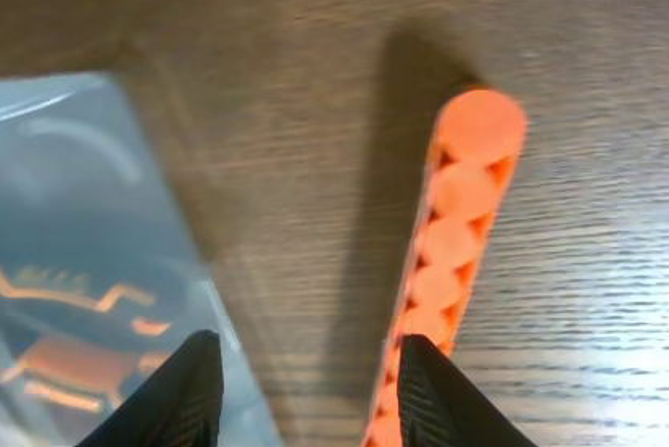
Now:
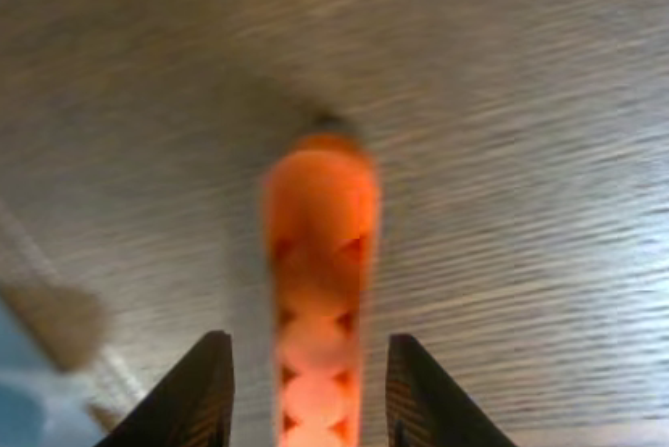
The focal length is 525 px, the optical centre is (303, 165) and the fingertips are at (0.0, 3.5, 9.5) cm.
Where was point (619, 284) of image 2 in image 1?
[664, 236]
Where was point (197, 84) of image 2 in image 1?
[378, 38]
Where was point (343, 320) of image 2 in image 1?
[475, 223]
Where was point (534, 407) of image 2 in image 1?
[580, 330]
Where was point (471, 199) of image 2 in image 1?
[568, 155]
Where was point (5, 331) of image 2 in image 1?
[169, 216]
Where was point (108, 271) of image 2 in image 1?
[265, 179]
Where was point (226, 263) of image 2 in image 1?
[364, 184]
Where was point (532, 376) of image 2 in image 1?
[583, 304]
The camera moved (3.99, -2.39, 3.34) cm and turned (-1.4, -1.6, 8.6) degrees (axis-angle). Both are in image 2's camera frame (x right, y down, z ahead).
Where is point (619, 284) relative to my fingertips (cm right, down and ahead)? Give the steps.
Same point in image 1: (664, 236)
Lens distortion: small
Corrected for the turn = (664, 236) rotated by (1.4, 1.6, -8.6) degrees = (691, 168)
Disparity in y = 168 − 284 = -116 px
Pixels from centre = 168 − 165 = 3 px
Depth = (focal length × move down − pixels from centre × move ahead) ÷ disparity = (525 × (-2.39) − 3 × 3.34) ÷ (-116) = (-1254.75 − 10.02) ÷ (-116) = -1264.77 ÷ (-116) = 10.9 cm
Right of the camera = (x − centre x) × depth ÷ focal length = (619 − 303) × 10.9 ÷ 525 = 6.6 cm
Down from the camera = (y − centre y) × depth ÷ focal length = (284 − 165) × 10.9 ÷ 525 = 2.5 cm
From the fingertips = (right, down, depth) − fingertips = (6.6, 2.5, 10.9) − (0.0, 3.5, 9.5) = (6.6, -1.0, 1.4) cm
Between the fingers? no
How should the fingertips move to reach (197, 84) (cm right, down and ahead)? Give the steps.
Same point in image 1: (378, 38)
Lens distortion: small
Corrected for the turn = (378, 38) rotated by (1.4, 1.6, -8.6) degrees = (372, 13)
Disparity in x = 372 − 197 = 175 px
Pixels from centre = 372 − 303 = 69 px
Depth = (focal length × move right − pixels from centre × move ahead) ÷ disparity = (525 × 3.99 − 69 × 3.34) ÷ 175 = (2094.75 − 230.46) ÷ 175 = 1864.29 ÷ 175 = 10.7 cm
Right of the camera = (x − centre x) × depth ÷ focal length = (197 − 303) × 10.7 ÷ 525 = -2.2 cm
Down from the camera = (y − centre y) × depth ÷ focal length = (84 − 165) × 10.7 ÷ 525 = -1.7 cm
From the fingertips = (right, down, depth) − fingertips = (-2.2, -1.7, 10.7) − (0.0, 3.5, 9.5) = (-2.2, -5.2, 1.2) cm
Between the fingers? no
